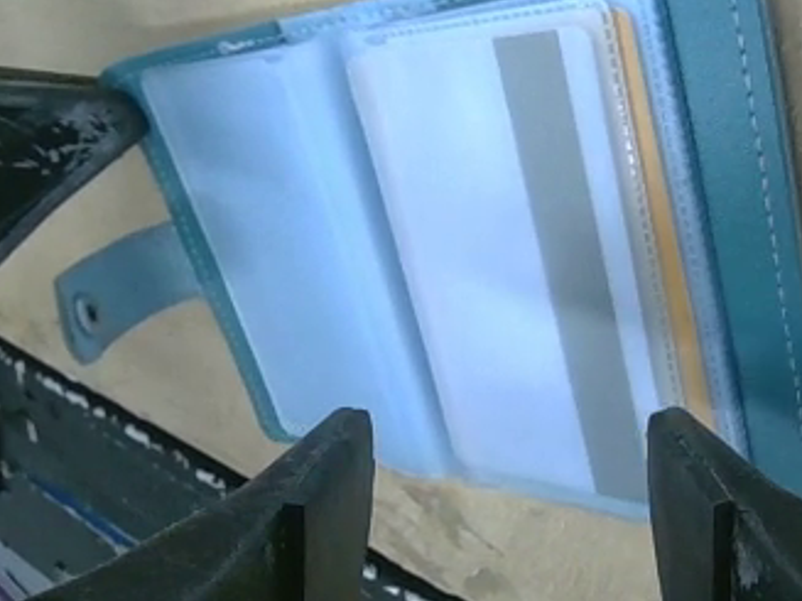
**Question:** If the gold card at (660, 190) and the white card at (501, 214) traded places in a tray, with the white card at (501, 214) moving to where the gold card at (660, 190) is, which way in the image would the white card at (501, 214) move, right or left?
**Answer:** right

**Question:** From the viewpoint of someone looking back toward the camera, is the gold card at (660, 190) on their left or right?
**Answer:** left

